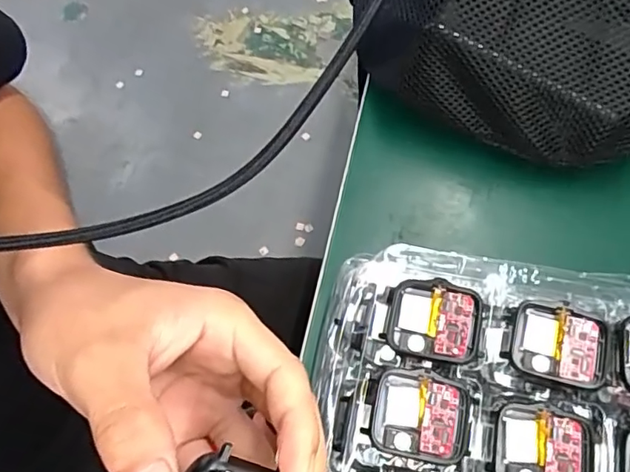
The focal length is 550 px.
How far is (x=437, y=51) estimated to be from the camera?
1.093ft

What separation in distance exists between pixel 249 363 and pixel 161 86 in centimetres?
116.3

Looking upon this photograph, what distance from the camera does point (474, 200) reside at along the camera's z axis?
1.195ft

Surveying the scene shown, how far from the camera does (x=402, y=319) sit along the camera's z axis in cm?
26.9

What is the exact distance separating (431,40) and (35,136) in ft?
0.84

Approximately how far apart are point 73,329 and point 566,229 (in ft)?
0.97

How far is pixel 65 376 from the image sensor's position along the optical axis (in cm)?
19.8

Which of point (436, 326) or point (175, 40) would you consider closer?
point (436, 326)

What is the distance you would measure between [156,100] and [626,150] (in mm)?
1096

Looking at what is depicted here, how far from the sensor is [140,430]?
182 mm

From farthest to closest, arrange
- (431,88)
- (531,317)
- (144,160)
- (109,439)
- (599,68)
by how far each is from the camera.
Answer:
1. (144,160)
2. (431,88)
3. (599,68)
4. (531,317)
5. (109,439)

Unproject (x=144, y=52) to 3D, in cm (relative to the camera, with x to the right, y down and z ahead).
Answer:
(-39.8, -42.9, 129.9)

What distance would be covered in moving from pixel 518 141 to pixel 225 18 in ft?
3.59

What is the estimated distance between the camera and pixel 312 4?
4.269 feet

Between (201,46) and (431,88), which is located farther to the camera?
(201,46)

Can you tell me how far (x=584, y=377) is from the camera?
24.6cm

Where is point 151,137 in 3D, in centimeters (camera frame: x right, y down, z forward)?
(-35.5, -21.3, 120.6)

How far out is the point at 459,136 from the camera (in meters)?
0.36

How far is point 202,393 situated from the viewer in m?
0.24

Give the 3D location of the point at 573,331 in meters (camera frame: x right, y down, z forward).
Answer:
(0.123, 0.046, 0.255)

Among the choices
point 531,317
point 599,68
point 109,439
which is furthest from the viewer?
point 599,68

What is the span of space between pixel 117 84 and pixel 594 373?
1.24 metres

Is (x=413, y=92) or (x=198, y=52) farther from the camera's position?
(x=198, y=52)
